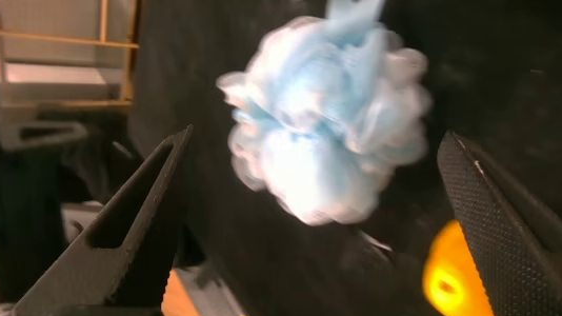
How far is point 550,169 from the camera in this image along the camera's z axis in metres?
0.191

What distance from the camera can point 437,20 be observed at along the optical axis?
0.231 meters

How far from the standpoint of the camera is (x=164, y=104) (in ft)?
1.856

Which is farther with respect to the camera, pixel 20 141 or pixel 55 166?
pixel 55 166

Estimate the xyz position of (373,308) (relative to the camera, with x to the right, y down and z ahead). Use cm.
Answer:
(8.1, 13.1, 29.5)

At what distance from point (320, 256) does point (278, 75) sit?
0.648ft

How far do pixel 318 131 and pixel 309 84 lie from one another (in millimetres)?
28

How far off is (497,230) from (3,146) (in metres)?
0.275

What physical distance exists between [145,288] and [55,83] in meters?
2.353

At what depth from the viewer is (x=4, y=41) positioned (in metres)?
1.848

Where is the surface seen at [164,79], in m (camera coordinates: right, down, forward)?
(-0.186, -0.126, 0.553)

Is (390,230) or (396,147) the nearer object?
(396,147)

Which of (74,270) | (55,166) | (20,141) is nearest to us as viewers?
(74,270)

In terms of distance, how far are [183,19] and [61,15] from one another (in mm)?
1920

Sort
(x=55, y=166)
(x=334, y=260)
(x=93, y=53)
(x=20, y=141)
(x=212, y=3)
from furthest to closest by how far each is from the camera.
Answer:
1. (x=93, y=53)
2. (x=212, y=3)
3. (x=334, y=260)
4. (x=55, y=166)
5. (x=20, y=141)

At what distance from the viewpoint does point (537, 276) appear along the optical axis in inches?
2.88

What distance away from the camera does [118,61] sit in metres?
2.185

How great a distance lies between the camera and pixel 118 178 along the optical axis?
0.783 m

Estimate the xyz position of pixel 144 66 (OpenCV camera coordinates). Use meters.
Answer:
(-0.239, -0.160, 0.608)

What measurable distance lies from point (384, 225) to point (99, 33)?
2.288m

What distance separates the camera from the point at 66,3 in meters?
1.937

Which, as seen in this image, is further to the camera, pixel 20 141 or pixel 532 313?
pixel 20 141

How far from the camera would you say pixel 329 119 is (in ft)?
0.660
